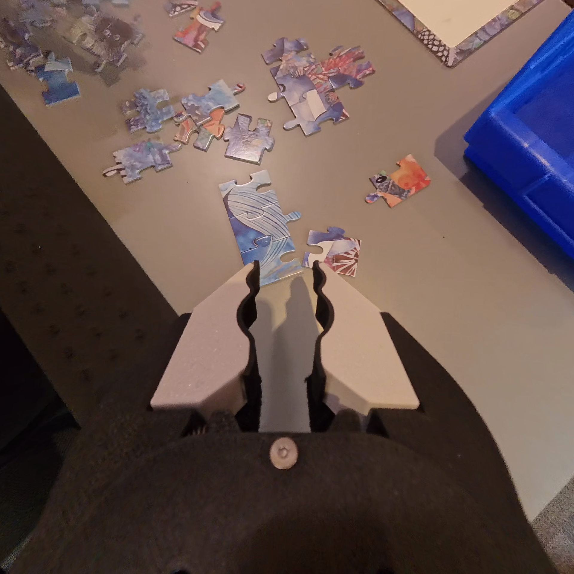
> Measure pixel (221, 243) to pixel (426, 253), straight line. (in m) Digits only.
0.180
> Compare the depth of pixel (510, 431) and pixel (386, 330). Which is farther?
pixel (510, 431)
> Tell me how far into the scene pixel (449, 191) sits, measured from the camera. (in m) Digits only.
0.219
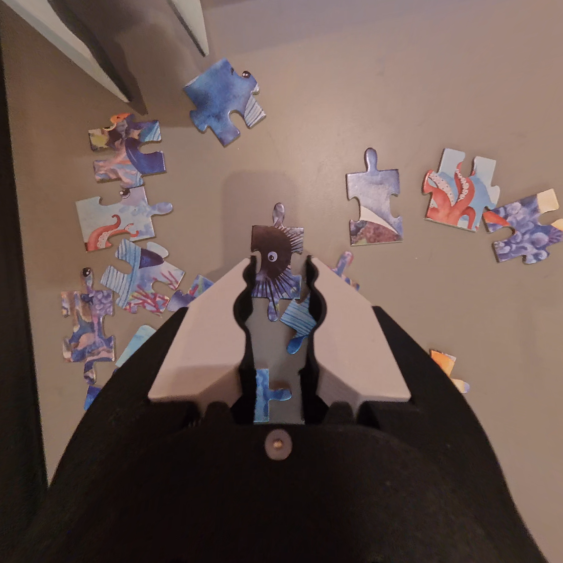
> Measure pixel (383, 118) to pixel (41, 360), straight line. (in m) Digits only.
0.277
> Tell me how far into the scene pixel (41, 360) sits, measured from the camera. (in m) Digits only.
0.158
